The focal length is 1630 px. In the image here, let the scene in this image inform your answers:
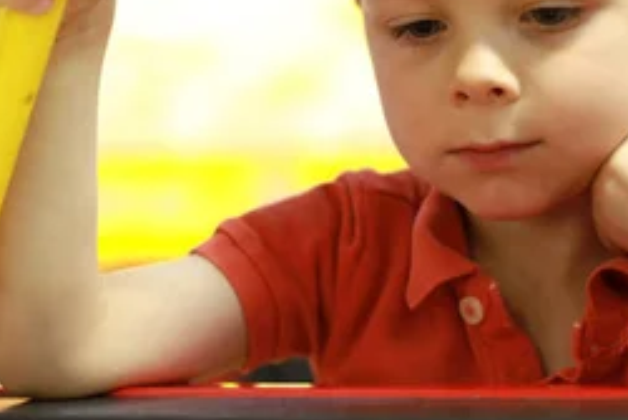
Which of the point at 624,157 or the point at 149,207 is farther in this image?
the point at 149,207

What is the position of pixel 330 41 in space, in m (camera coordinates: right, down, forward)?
(0.03, -0.35, 3.39)

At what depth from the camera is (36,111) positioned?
803mm

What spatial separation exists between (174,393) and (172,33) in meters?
2.67

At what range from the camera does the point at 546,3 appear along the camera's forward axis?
785 millimetres

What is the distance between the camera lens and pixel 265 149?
11.0 feet

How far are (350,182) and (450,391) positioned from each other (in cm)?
30

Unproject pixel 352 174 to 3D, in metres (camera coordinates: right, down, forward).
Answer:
(0.02, -0.02, 1.00)

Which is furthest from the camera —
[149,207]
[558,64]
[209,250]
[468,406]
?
[149,207]

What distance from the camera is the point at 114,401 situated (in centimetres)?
74

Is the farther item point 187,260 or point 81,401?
point 187,260

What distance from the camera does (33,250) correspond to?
2.62ft

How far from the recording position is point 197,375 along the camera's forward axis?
0.90 meters

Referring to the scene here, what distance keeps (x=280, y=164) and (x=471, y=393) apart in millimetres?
2659

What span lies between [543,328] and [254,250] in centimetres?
17

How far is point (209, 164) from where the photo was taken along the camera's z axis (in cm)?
337

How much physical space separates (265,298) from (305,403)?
0.81 ft

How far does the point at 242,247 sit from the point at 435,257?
0.11 meters

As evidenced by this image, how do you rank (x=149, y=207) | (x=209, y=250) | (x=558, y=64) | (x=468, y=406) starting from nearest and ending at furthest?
(x=468, y=406), (x=558, y=64), (x=209, y=250), (x=149, y=207)

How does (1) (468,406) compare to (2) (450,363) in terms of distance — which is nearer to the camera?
(1) (468,406)

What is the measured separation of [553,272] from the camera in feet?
2.97

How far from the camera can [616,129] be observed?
0.82 m

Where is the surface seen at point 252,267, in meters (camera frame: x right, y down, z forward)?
(-0.04, 0.03, 0.93)
